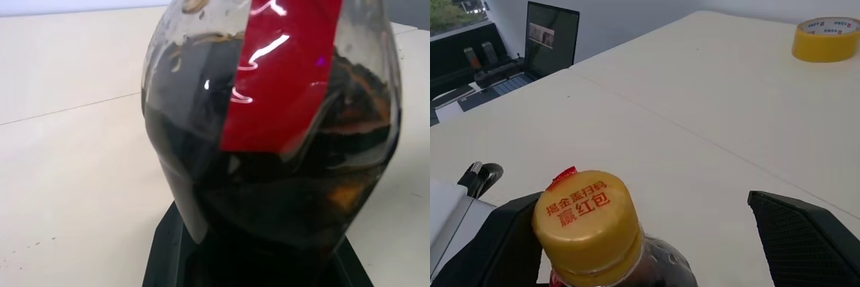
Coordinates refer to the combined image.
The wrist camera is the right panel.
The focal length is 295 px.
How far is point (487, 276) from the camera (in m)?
0.059
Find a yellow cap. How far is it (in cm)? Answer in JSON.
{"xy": [585, 226], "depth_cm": 7.5}
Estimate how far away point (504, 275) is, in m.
0.065
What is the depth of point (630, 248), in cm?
8.0
